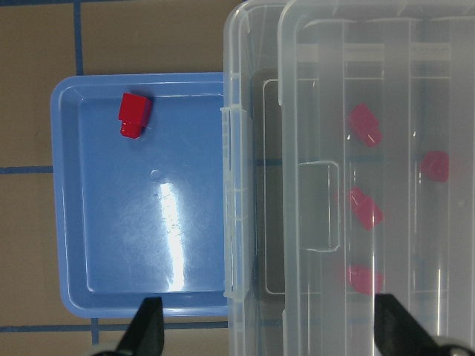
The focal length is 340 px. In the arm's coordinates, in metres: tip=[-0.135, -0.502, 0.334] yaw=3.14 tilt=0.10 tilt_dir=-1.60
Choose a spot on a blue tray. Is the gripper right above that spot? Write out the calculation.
Blue tray: at (139, 202)
Where the gripper would land: (252, 230)
Error right in the image ≈ -0.160 m
Error up in the image ≈ 0.022 m
Image right, in the arm's axes = (cos(yaw), sin(yaw)) = (cos(3.14), sin(3.14)) = (-1.000, 0.002)
Image up, in the arm's axes = (-sin(yaw), cos(yaw)) = (-0.002, -1.000)
Move = error right × image right + error up × image up = -0.160 × (-1.000, 0.002) + 0.022 × (-0.002, -1.000) = (0.160, -0.022) m
Target = tip + move = (-0.135, -0.502) + (0.160, -0.022) = (0.025, -0.524) m
Distance to move = √(0.160² + (-0.022)²) = 0.162 m
Lined up (within 0.02 m)? 0.162 ≥ 0.02, so no
